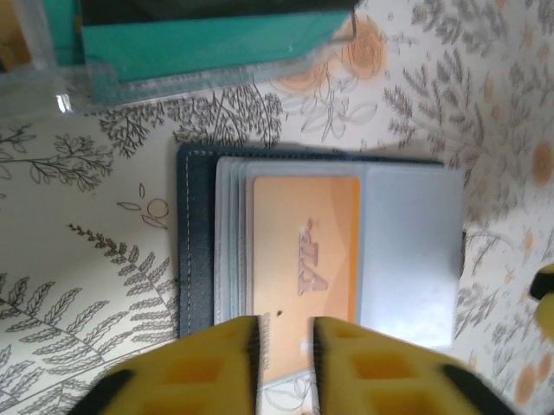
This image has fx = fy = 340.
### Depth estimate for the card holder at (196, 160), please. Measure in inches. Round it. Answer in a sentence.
The z-distance from the camera to the card holder at (196, 160) is 5 inches.

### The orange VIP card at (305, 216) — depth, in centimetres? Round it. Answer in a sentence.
From where the picture was taken, the orange VIP card at (305, 216) is about 15 centimetres away.

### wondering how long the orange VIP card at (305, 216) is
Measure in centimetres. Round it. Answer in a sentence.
The overall length of the orange VIP card at (305, 216) works out to 9 centimetres.

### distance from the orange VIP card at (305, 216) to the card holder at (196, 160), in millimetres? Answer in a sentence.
Between the orange VIP card at (305, 216) and the card holder at (196, 160), the distance is 51 millimetres.

